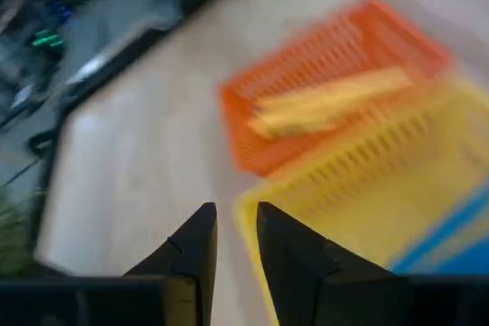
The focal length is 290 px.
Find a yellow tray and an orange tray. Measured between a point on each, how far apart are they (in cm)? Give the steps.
Yellow tray: pixel (374, 191), depth ≈ 21.5 cm
Orange tray: pixel (364, 40), depth ≈ 26.3 cm
Gap in the image plane ≈ 13.3 cm
Depth gap = 26.3 − 21.5 = 4.8 cm
Total distance = √(gap in the image plane² + depth gap²) = √(13.3² + 4.8²) = 14.1 cm
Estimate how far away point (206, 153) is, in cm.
33.8
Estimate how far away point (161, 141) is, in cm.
40.0
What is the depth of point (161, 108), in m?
0.443
